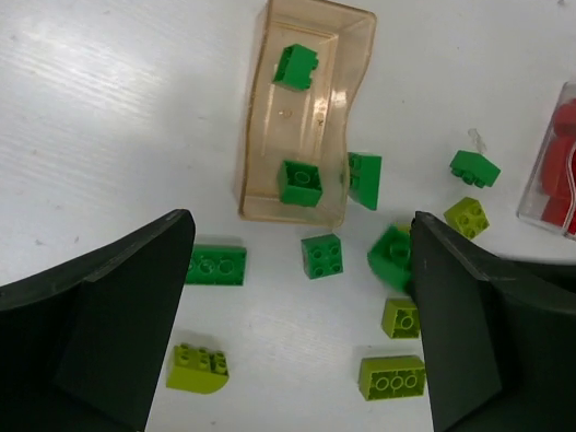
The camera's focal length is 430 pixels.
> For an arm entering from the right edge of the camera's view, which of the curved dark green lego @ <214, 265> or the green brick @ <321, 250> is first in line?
the green brick
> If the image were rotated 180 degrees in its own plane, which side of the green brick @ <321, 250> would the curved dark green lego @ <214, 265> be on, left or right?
right
